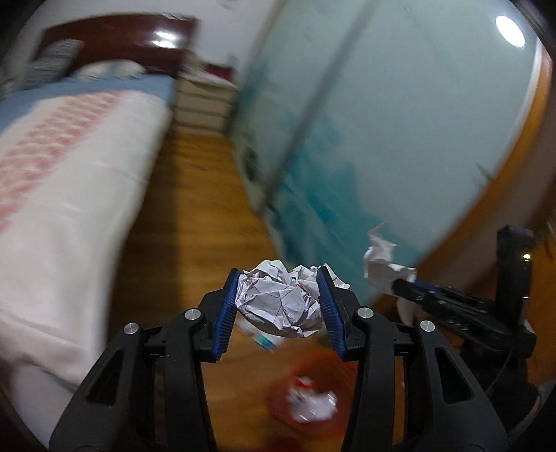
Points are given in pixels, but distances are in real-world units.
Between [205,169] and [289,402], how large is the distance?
139.0 centimetres

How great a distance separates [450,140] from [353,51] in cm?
56.5

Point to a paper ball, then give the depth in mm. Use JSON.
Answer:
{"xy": [281, 298], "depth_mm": 109}

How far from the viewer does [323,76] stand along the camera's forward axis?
0.788 metres

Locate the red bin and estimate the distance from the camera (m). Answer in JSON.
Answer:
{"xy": [306, 399], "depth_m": 0.552}

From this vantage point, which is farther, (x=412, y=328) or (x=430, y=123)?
(x=430, y=123)

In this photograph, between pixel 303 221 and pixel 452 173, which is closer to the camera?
pixel 452 173

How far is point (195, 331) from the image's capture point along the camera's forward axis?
6.9cm

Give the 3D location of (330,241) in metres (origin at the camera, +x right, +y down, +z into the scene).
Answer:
(0.193, 0.066, 0.770)

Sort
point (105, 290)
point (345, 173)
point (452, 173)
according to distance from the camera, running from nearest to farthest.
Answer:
point (105, 290) < point (452, 173) < point (345, 173)

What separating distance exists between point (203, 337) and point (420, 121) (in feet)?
2.180

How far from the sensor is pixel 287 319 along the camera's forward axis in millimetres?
105

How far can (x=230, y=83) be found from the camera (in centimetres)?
150.4

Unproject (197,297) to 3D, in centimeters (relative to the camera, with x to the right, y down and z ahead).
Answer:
(-30.9, 28.4, 74.4)

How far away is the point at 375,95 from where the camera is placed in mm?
575

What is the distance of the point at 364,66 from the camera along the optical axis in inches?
23.54

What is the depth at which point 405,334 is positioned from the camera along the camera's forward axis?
2.55 inches

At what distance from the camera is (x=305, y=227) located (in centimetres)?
89.4

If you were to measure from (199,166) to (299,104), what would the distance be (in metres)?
0.800
